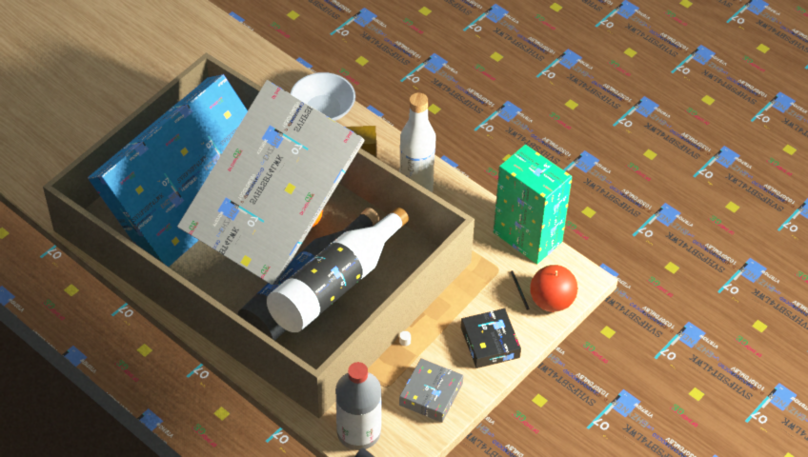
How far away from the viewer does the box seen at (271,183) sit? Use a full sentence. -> The box seen at (271,183) sits 8.7 feet from the camera.
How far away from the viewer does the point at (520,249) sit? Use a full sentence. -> The point at (520,249) sits 9.3 feet from the camera.
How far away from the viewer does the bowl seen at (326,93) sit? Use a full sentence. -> The bowl seen at (326,93) sits 10.1 feet from the camera.
